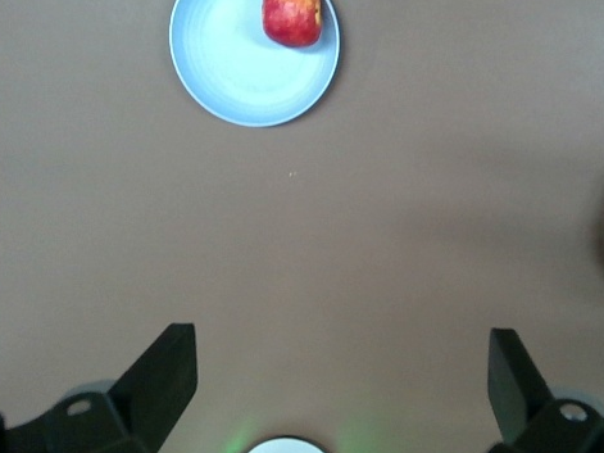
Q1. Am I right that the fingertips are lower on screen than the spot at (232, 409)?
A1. No.

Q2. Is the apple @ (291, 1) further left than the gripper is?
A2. Yes

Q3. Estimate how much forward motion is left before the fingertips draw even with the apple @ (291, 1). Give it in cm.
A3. Estimated 38.6 centimetres.

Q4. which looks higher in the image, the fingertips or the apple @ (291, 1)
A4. The apple @ (291, 1) is higher in the image.

